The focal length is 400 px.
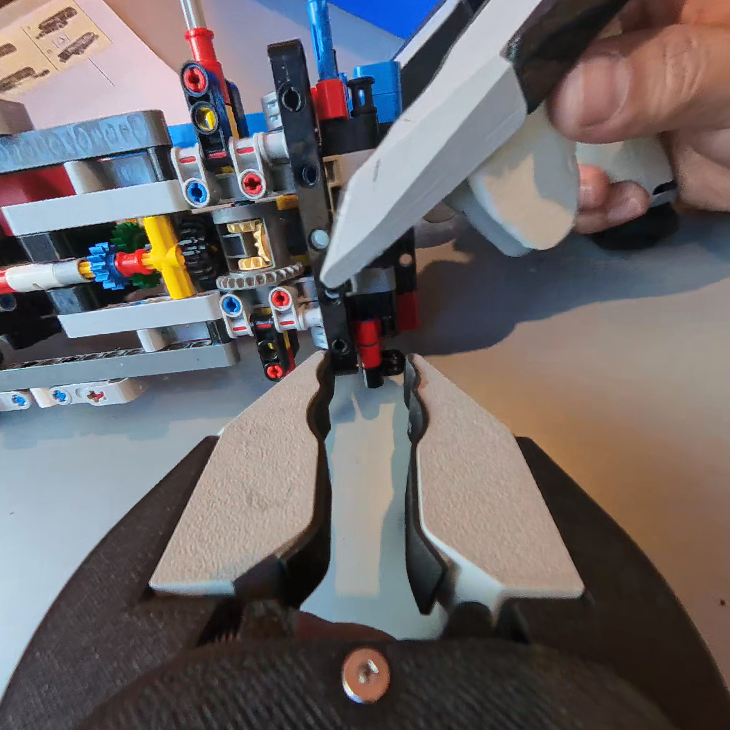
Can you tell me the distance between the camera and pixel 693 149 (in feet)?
0.48

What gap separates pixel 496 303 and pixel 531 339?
0.02m

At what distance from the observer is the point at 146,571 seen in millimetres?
63

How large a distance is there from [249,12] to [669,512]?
38.3cm

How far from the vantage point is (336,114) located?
11.5cm

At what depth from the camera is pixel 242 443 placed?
0.300ft

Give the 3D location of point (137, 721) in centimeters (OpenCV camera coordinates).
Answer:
(-2.6, 4.1, 4.3)

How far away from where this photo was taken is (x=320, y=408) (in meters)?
0.10

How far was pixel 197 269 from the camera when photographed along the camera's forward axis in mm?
133

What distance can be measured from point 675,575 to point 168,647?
0.16 meters

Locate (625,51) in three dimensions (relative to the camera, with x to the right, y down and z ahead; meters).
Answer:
(0.064, -0.076, 0.104)

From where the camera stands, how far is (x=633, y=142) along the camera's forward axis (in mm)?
156

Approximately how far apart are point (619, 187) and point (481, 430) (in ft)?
0.42

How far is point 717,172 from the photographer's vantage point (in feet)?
0.48

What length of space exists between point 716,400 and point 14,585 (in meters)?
0.28

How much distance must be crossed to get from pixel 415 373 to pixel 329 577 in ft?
0.27

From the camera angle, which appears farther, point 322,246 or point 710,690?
point 322,246

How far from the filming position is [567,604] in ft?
0.19

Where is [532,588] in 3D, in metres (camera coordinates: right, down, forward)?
(0.027, 0.036, 0.060)

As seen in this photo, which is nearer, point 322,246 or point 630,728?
point 630,728

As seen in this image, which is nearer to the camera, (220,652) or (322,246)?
(220,652)
